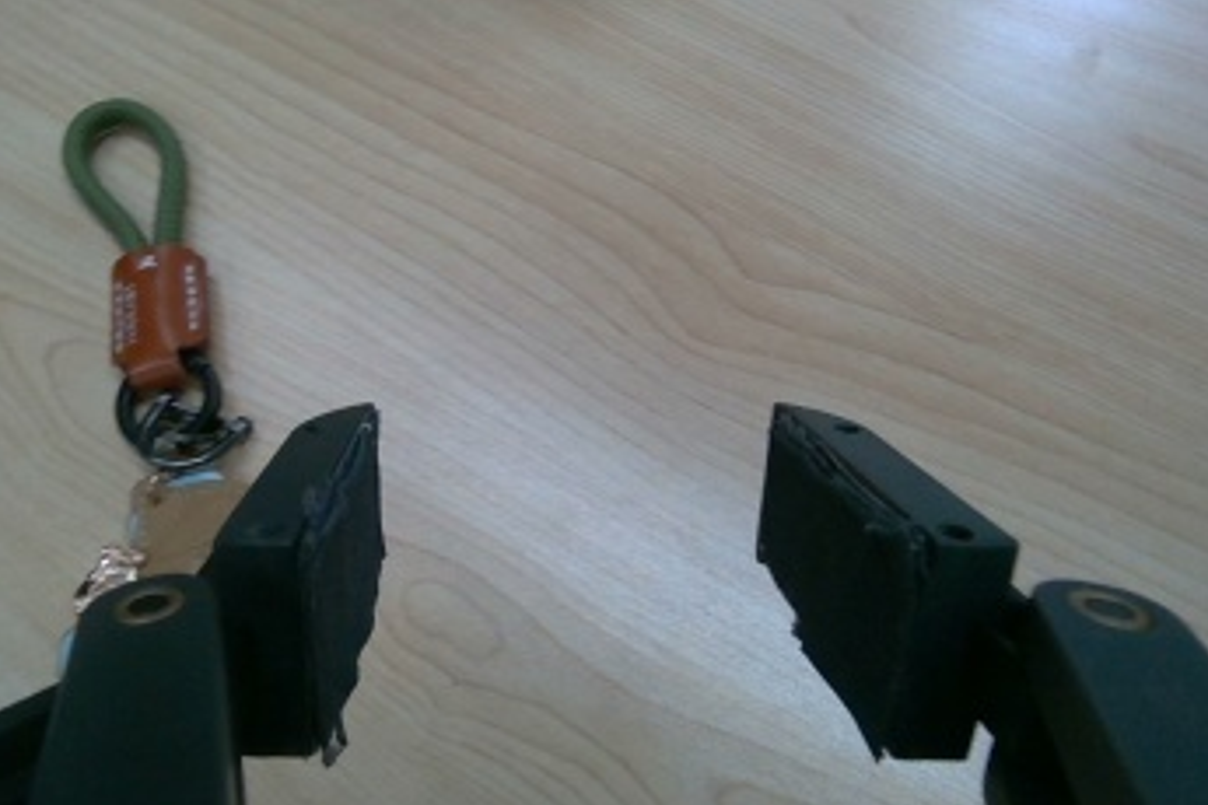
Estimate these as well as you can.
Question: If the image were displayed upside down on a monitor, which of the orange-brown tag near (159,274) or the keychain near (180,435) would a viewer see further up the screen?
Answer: The keychain

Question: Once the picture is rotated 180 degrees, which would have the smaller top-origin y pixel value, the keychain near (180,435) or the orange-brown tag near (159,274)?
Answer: The keychain

